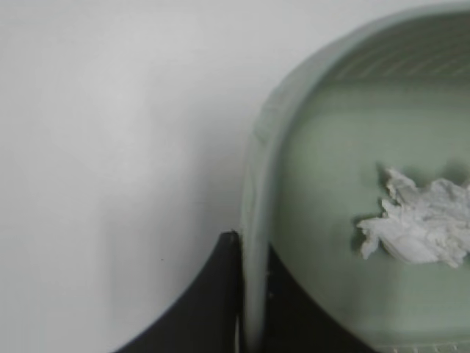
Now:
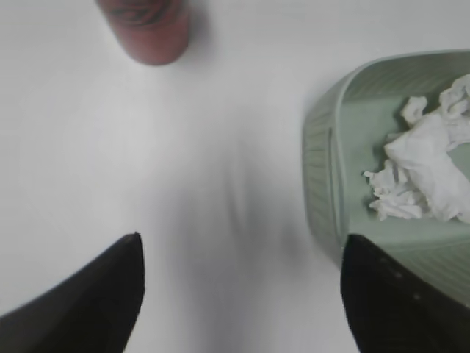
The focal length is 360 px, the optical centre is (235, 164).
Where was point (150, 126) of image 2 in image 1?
out of view
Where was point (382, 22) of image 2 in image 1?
out of view
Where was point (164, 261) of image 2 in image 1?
[179, 109]
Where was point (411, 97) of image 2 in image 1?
out of view
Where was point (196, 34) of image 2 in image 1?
out of view
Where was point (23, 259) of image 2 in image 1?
out of view
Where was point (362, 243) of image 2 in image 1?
on the gripper
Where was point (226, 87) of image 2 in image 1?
out of view
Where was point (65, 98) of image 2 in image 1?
out of view
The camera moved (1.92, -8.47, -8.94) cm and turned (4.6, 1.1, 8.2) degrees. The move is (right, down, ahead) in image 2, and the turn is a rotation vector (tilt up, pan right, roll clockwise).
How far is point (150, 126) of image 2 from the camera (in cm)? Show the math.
Match in image 1: out of view, so can't triangulate
Depth ≈ 27.9 cm
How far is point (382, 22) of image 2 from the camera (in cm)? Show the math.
Match in image 1: out of view, so can't triangulate
Depth ≈ 30.6 cm
